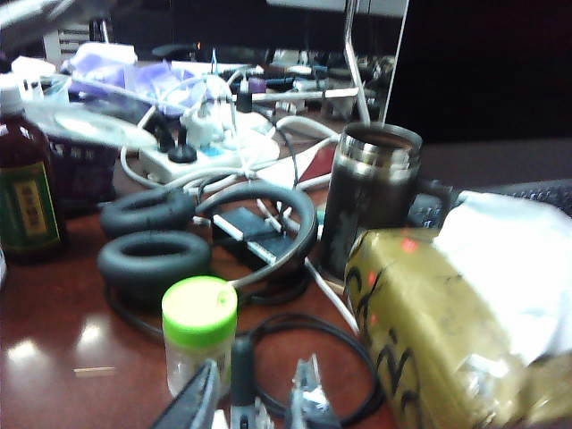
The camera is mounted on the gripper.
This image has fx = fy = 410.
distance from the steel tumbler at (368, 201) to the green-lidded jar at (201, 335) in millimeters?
I get 194 mm.
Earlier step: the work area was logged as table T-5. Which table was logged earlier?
Table T-5
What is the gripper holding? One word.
Nothing
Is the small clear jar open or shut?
The jar is shut with its lid on.
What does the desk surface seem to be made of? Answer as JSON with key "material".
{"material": "wood"}
